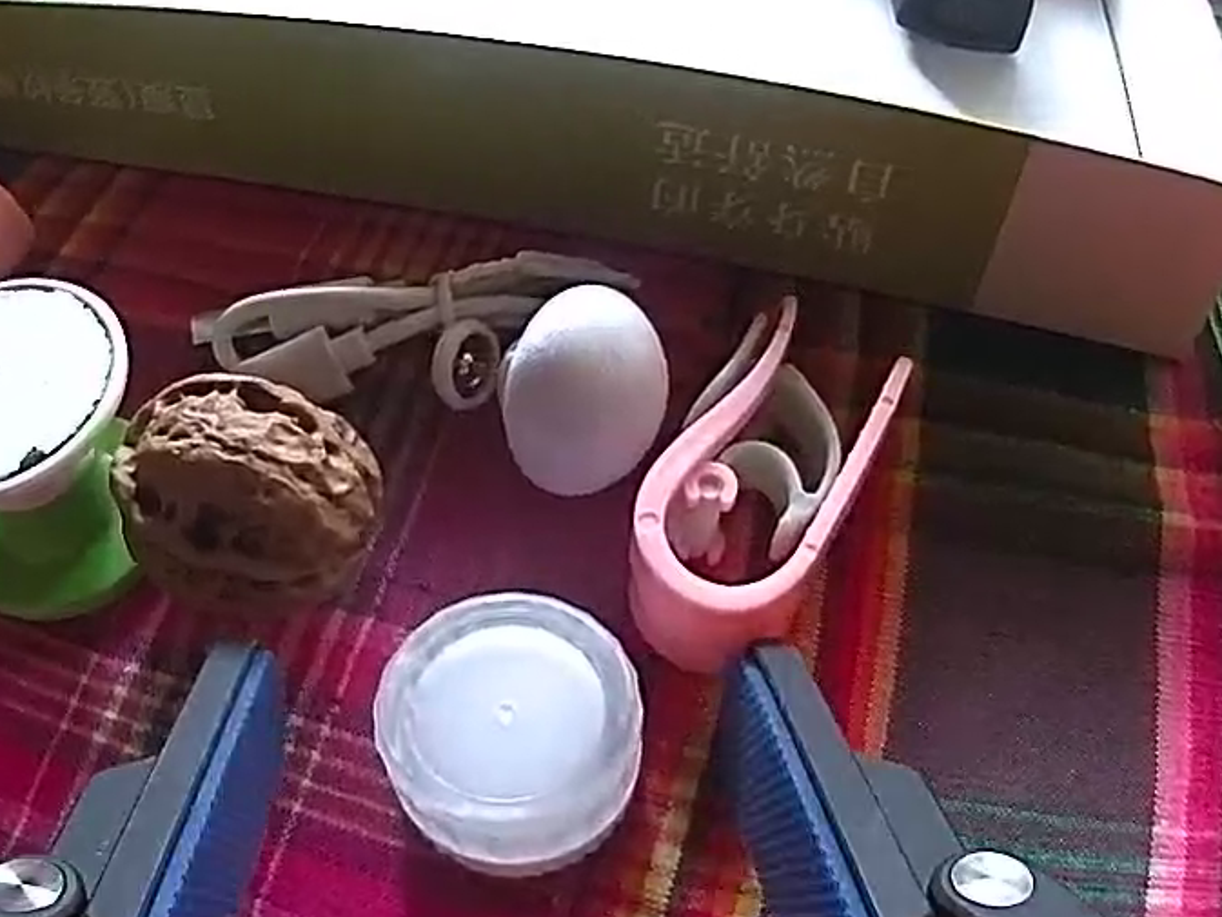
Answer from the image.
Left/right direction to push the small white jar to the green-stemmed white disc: left.
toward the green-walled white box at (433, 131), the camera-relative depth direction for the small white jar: farther
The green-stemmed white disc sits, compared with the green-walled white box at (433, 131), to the left in the photo.
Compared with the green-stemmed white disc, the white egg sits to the right in the photo.
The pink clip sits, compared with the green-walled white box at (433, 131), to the right in the photo.
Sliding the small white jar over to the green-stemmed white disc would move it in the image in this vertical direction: up.
